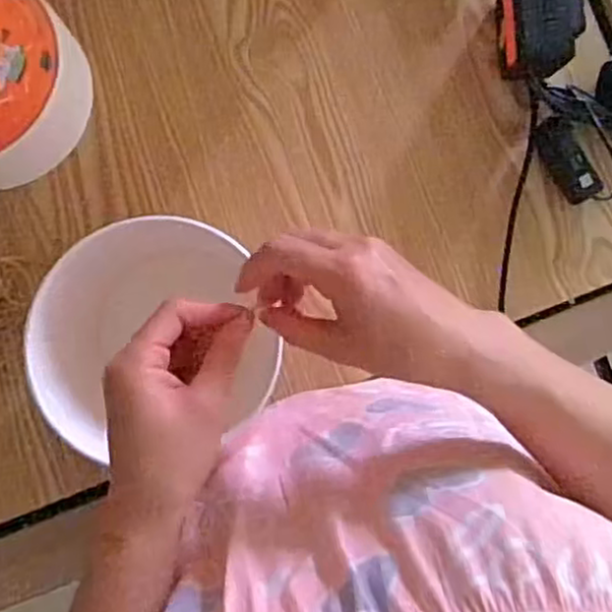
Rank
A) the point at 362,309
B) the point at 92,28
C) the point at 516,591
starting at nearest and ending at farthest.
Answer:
1. the point at 516,591
2. the point at 362,309
3. the point at 92,28

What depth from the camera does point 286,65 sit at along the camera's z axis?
1.990 feet

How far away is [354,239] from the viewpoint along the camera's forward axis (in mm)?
376

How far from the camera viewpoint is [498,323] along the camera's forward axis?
392mm

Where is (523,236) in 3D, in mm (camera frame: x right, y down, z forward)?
(195, -65, 625)

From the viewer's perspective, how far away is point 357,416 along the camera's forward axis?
0.500 m

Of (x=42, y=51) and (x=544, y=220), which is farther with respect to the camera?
(x=544, y=220)

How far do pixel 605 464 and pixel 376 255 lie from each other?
0.171m

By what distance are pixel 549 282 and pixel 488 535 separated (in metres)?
0.353

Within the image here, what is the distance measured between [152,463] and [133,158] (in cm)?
31.0

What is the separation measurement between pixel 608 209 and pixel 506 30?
0.185 meters

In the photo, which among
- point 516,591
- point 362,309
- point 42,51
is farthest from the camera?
point 42,51

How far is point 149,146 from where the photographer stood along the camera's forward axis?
1.974 ft

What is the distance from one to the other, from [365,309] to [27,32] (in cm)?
29.6

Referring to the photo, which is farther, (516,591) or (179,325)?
(179,325)

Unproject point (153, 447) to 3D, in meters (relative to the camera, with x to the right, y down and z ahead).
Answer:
(-0.075, 0.066, 0.380)

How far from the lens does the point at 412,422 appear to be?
0.469m

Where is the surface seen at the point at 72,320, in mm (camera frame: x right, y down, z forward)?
(-155, 5, 497)

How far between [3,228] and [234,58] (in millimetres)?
237

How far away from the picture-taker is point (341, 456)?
0.453 metres

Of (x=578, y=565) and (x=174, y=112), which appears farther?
(x=174, y=112)

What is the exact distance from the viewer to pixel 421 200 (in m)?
0.622

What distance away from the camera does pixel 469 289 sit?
62.3 cm
